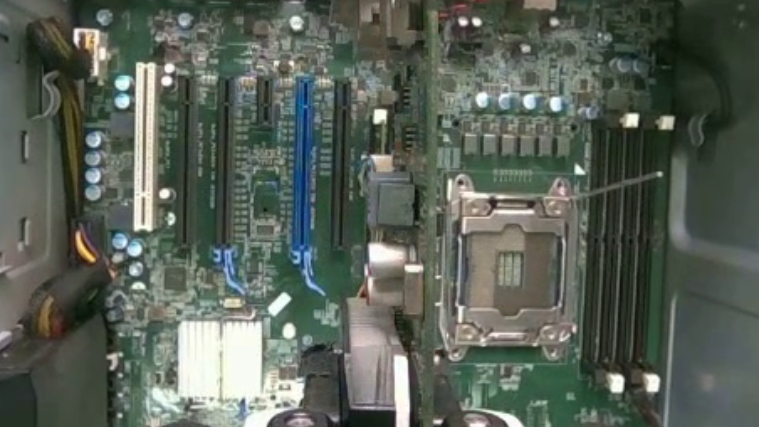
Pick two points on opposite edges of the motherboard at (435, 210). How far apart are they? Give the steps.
True size ≈ 31.2 cm
Edges: (101, 224), (666, 201)
Size in the image = √((666 - 101)² + (224 - 201)²) = 565 px
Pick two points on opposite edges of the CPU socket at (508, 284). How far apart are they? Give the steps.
True size ≈ 8.4 cm
Edges: (507, 345), (512, 194)
Size in the image = √((512 - 507)² + (345 - 194)²) = 151 px
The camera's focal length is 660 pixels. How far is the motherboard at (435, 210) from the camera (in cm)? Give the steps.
Depth = focal length × true size / size in the image = 660 × 31.2 / 565 = 36.4 cm
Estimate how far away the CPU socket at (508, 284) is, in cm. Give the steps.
Depth = focal length × true size / size in the image = 660 × 8.4 / 151 = 36.7 cm
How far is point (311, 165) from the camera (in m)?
0.354
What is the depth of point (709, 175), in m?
0.345
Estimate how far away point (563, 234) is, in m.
0.367
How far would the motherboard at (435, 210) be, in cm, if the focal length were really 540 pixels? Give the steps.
Depth = focal length × true size / size in the image = 540 × 31.2 / 565 = 29.8 cm
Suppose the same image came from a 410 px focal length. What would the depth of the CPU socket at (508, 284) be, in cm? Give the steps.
Depth = focal length × true size / size in the image = 410 × 8.4 / 151 = 22.8 cm
